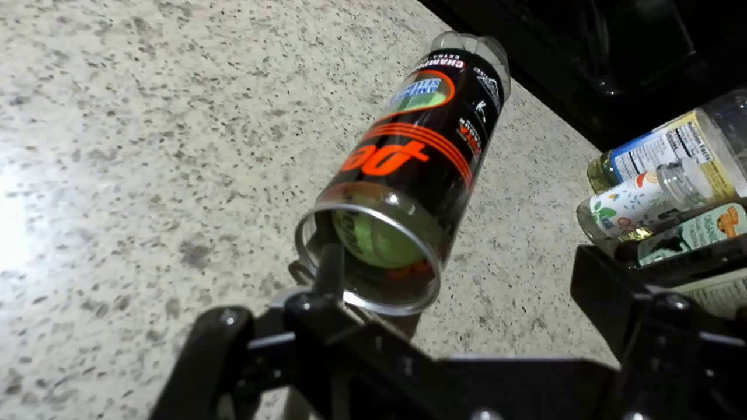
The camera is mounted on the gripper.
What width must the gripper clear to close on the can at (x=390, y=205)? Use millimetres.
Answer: Around 68 millimetres
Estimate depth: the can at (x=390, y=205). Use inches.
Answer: Around 7 inches
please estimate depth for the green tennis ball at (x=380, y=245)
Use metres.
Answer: Around 0.21 metres
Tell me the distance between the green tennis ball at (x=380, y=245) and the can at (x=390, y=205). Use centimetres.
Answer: Around 3 centimetres
